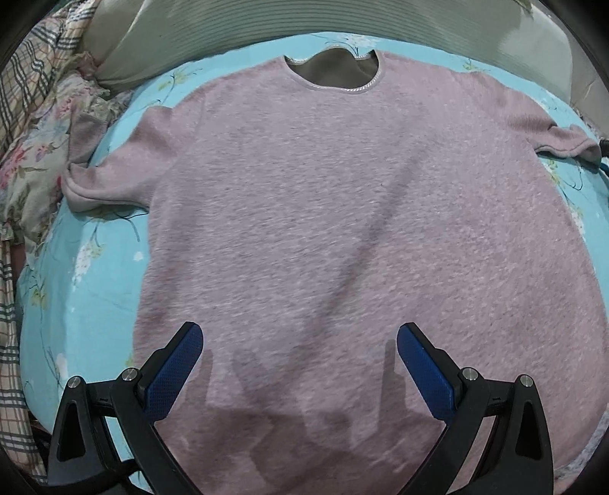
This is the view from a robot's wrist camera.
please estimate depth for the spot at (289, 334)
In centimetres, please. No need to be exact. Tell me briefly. Roughly 13cm from the viewpoint.
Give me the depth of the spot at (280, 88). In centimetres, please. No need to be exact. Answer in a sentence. The camera is 24cm from the spot at (280, 88).
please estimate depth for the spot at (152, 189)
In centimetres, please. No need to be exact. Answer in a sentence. I'd say 20cm.
